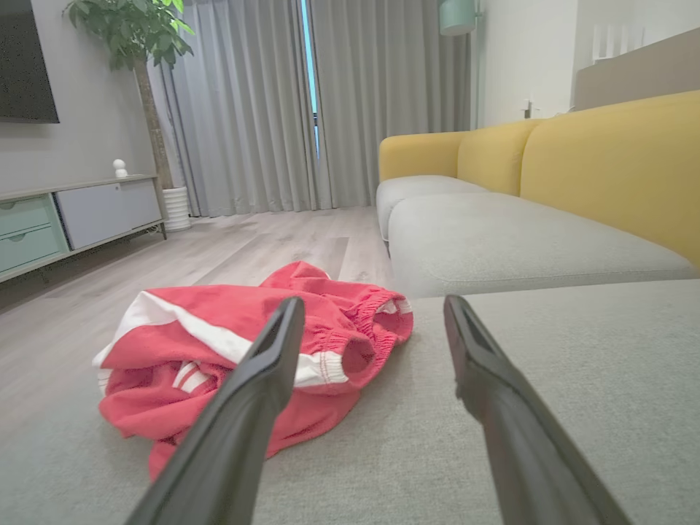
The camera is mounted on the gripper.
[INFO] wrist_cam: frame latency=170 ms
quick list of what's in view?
red and white garment, sofa, curtains, plant, low cabinet, gripper fingers
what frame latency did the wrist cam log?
The logged frame latency is 170 ms.
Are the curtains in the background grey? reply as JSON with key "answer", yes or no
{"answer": "yes"}
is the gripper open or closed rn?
The gripper is open.
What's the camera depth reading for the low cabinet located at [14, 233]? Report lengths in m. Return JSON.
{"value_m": 1.69}
